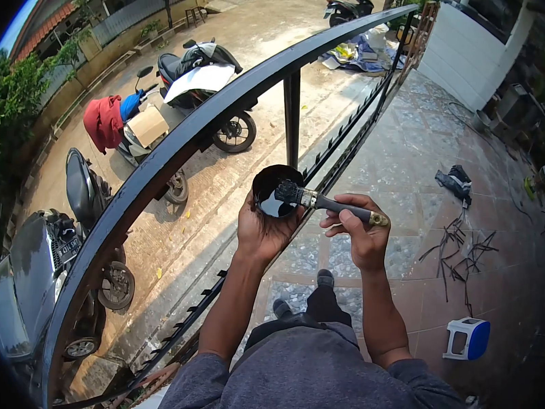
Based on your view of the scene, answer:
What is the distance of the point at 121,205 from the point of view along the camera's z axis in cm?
22.5

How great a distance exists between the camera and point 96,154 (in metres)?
2.162

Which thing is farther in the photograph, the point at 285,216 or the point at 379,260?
the point at 285,216

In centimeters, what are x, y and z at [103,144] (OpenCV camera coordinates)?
(-131.5, -44.6, 117.9)

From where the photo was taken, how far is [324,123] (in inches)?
78.78

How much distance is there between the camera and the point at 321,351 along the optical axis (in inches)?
12.96

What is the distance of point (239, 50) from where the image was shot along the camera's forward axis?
257.5 cm

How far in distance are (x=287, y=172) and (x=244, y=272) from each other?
177 millimetres

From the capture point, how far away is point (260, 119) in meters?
2.115

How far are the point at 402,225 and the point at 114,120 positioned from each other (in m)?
2.288

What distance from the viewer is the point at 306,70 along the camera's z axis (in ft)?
7.686

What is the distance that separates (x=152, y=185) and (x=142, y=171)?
2.4 centimetres

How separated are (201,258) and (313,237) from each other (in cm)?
91.6

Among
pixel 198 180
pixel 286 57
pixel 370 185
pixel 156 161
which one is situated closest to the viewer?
pixel 156 161

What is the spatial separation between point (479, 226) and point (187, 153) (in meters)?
2.089

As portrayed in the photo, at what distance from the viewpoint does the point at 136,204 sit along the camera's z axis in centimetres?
23.7

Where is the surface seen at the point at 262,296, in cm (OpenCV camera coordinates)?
(-7.7, 64.5, 137.0)

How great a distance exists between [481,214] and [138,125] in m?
2.870

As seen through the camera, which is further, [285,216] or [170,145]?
[285,216]

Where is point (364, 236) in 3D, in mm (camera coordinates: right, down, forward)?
(122, 44, 258)

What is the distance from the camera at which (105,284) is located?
1.506m

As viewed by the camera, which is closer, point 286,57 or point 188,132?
point 188,132

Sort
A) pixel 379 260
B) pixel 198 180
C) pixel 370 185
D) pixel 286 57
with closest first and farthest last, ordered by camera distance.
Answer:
pixel 379 260 < pixel 286 57 < pixel 370 185 < pixel 198 180
